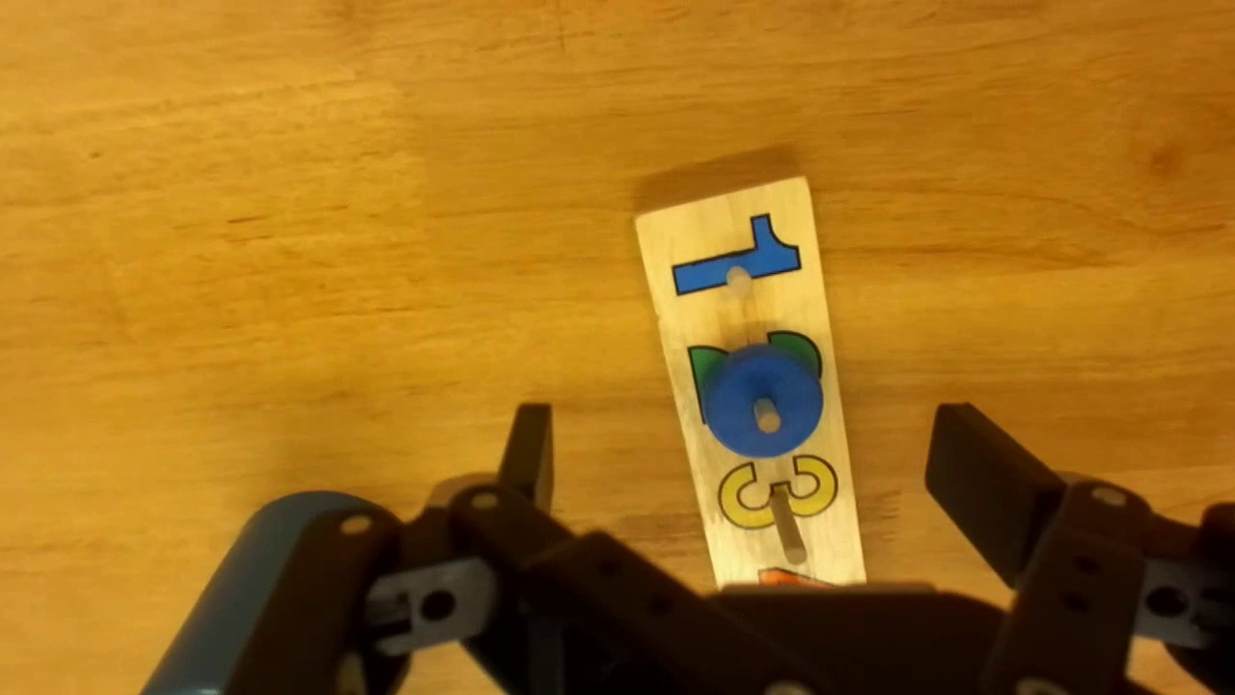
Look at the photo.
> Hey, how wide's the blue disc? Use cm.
About 3.8 cm.
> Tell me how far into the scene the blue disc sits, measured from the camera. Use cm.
About 22.9 cm.
